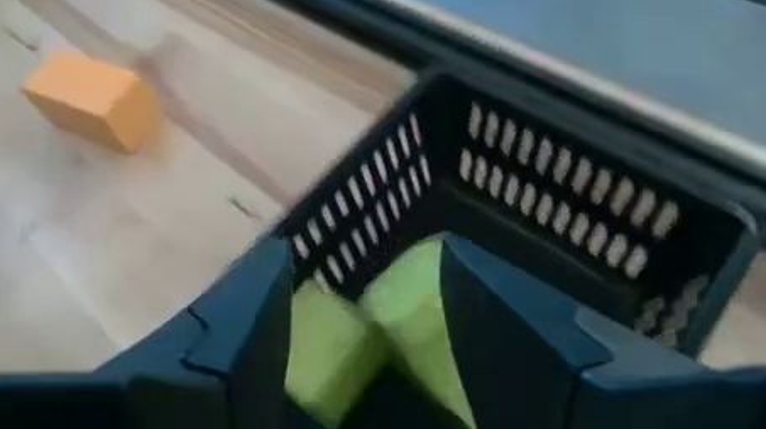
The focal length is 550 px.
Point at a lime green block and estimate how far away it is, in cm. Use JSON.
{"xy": [337, 343], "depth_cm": 17.5}
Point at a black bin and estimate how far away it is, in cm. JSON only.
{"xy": [487, 164], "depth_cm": 21.3}
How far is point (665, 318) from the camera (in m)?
0.173
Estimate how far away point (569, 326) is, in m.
0.068
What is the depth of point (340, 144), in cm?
26.3
